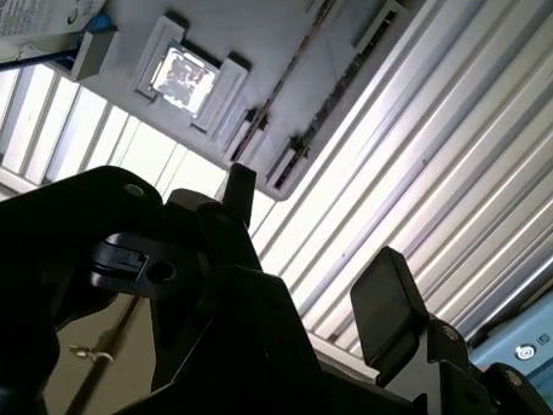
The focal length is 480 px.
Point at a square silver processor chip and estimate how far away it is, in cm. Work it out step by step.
Pixel: (184, 79)
Edges: (159, 65), (208, 94)
Span in the image = √((208 − 159)² + (94 − 65)²) = 57 px
Real span ≈ 3.6 cm
Distance from the camera = focal length × real span / span in the image = 480 × 3.6 / 57 = 30.3 cm
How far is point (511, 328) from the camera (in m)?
0.39
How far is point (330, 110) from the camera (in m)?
0.33
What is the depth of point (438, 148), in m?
0.35
